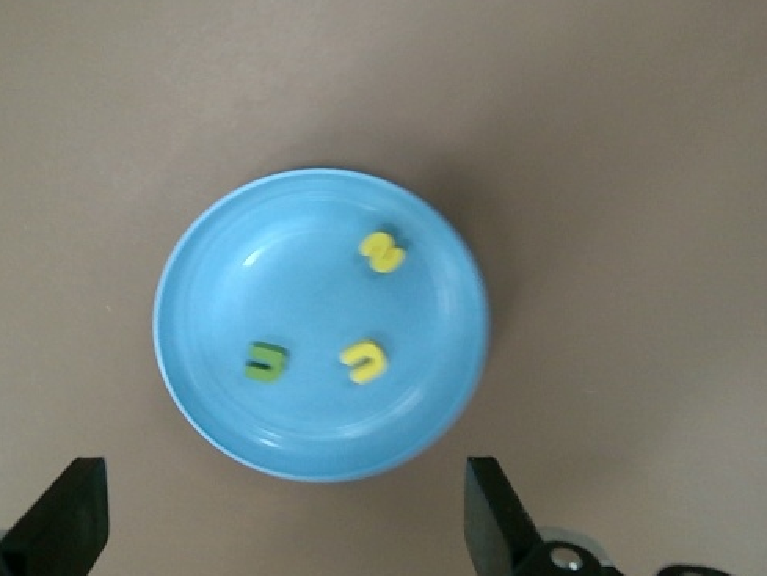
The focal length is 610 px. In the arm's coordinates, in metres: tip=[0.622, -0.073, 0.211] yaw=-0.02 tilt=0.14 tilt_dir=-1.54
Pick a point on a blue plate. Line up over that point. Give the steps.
Blue plate: at (270, 273)
Going straight down, the gripper lands at: (306, 261)
Offset right in the picture ≈ -0.022 m
Offset up in the picture ≈ -0.007 m
Picture right, in the arm's axes = (cos(yaw), sin(yaw)) = (cos(-0.02), sin(-0.02)) = (1.000, -0.020)
Picture up, in the arm's axes = (-sin(yaw), cos(yaw)) = (0.020, 1.000)
Move = offset right × picture right + offset up × picture up = -0.022 × (1.000, -0.020) + (-0.007) × (0.020, 1.000) = (-0.022, -0.007) m
Goal = tip + move = (0.622, -0.073) + (-0.022, -0.007) = (0.600, -0.080) m
Distance to move = √((-0.022)² + (-0.007)²) = 0.023 m
Lined up already (within 0.02 m)? 0.023 ≥ 0.02, so no
